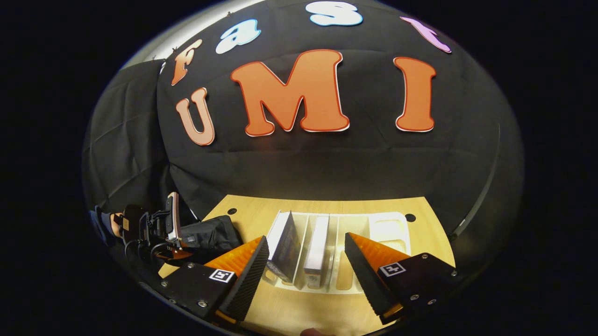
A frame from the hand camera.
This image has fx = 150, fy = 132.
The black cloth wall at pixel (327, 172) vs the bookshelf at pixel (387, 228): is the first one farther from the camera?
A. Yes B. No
A
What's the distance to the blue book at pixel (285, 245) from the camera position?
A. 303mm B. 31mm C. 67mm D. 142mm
A
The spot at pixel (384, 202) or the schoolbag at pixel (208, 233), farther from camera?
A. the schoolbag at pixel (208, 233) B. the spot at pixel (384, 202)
B
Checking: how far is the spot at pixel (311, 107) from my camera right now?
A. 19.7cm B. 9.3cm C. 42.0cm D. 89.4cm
C
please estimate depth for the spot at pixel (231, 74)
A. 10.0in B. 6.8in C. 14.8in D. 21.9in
C
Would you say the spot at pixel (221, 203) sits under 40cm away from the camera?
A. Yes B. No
B
